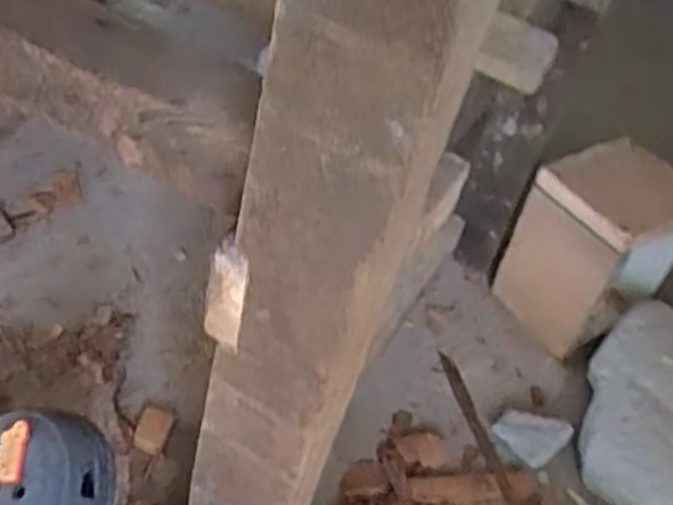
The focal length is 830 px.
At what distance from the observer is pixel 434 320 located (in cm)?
81.9

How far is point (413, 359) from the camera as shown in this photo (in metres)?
0.78

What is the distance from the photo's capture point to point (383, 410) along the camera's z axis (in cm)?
73.7

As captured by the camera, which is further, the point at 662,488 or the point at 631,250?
the point at 631,250

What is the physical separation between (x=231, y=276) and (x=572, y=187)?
473 millimetres

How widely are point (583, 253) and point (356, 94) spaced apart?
519mm

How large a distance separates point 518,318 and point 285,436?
516 mm

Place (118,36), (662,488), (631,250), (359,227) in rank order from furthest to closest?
(631,250) → (662,488) → (118,36) → (359,227)

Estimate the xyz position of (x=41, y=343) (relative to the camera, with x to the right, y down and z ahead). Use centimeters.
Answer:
(-26.1, 8.0, 72.1)

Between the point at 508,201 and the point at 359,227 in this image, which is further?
the point at 508,201

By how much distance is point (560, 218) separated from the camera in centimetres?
75.5

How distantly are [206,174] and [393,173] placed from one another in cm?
13.9

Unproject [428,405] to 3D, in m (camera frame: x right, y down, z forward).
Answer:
(0.083, 0.139, 0.754)

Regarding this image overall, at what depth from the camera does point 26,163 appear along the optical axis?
0.89 meters

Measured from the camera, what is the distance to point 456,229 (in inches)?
33.73

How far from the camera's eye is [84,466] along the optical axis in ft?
1.38

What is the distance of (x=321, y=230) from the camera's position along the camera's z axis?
305 millimetres

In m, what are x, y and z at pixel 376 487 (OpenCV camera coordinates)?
(0.032, 0.187, 0.660)

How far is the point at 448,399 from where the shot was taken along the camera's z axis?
76.2 centimetres

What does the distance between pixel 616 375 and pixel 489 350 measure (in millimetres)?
122

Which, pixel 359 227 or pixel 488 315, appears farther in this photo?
pixel 488 315

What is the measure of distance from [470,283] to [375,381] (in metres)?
0.17

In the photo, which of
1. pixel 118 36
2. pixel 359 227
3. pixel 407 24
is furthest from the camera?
pixel 118 36
